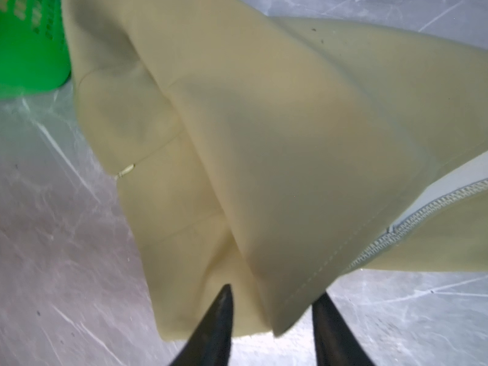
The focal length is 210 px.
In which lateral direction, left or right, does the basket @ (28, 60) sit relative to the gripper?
left
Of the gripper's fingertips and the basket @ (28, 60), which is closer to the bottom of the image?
the gripper's fingertips
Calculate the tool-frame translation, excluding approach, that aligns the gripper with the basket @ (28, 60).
left 0.23 m, up 0.09 m
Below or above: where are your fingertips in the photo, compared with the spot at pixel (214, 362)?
above
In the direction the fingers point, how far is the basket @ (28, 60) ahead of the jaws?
0.16 m
